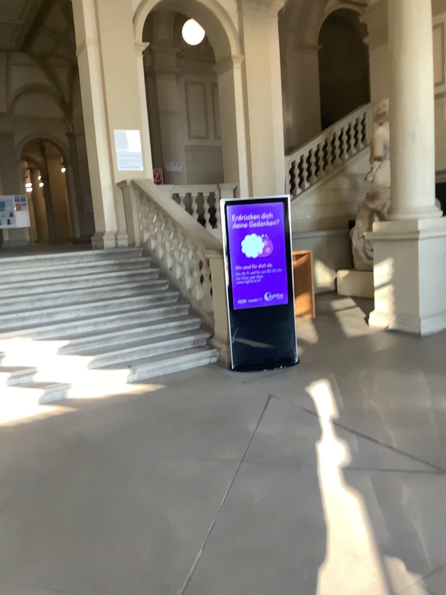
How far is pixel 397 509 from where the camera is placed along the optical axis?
8.43 feet

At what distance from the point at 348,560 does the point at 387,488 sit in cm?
68

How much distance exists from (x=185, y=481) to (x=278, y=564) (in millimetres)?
895

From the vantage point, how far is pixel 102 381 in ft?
16.3

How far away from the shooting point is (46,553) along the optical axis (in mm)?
2400

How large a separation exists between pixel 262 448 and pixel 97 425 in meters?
1.41

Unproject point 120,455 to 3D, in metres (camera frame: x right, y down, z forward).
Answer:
(-0.70, 1.14, 3.39)

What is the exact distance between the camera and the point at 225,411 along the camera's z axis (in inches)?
161

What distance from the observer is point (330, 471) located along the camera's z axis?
3.00 m

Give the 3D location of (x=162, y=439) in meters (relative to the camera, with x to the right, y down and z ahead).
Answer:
(-0.44, 1.09, 3.61)

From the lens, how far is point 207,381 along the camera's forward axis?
195 inches

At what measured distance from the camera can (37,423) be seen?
4105 mm

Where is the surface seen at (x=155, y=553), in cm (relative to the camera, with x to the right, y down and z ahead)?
(-32, 126, 236)

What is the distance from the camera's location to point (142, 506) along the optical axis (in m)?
2.74

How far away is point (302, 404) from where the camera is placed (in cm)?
412

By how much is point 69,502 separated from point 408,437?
7.38 ft
